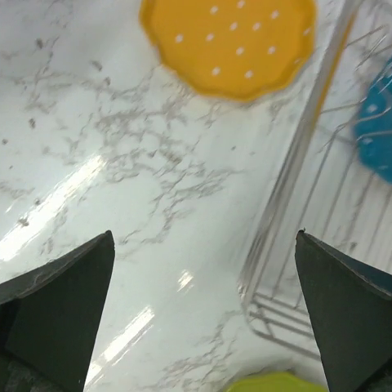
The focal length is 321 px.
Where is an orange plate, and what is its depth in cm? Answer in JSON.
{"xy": [230, 41], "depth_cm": 35.5}
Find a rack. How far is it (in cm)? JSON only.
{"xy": [332, 204], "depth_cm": 37.8}
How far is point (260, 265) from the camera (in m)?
0.36
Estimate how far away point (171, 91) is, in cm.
35.4
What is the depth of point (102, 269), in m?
0.13
